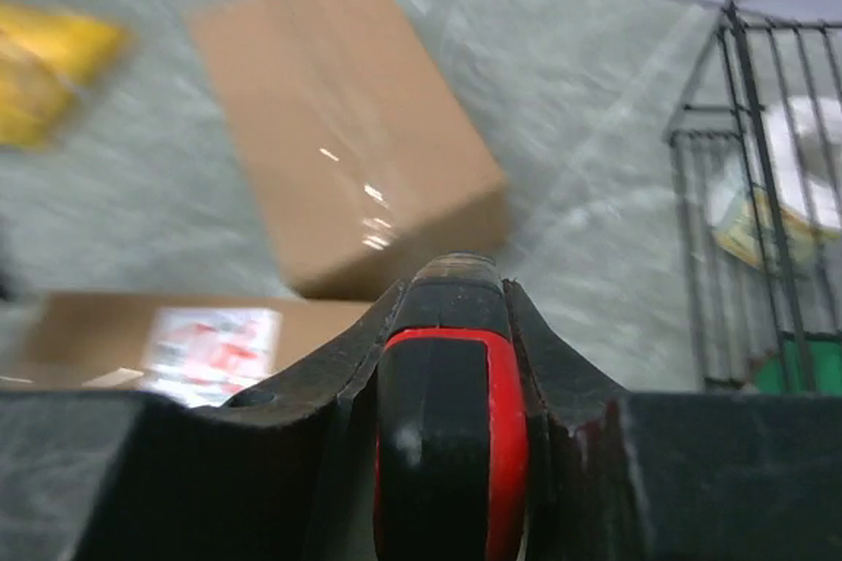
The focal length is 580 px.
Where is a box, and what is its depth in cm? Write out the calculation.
Location: (374, 176)
Edge pixels: (245, 171), (449, 91)
Size in the image = sqrt((449 - 245)^2 + (171 - 91)^2) = 219 px
True size ≈ 15.6 cm
Distance from the camera = focal length * true size / size in the image = 580 * 15.6 / 219 = 41.3 cm
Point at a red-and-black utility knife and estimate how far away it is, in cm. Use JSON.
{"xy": [453, 441], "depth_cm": 7.2}
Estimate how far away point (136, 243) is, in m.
0.50
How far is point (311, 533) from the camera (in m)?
0.07
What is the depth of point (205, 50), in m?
0.45
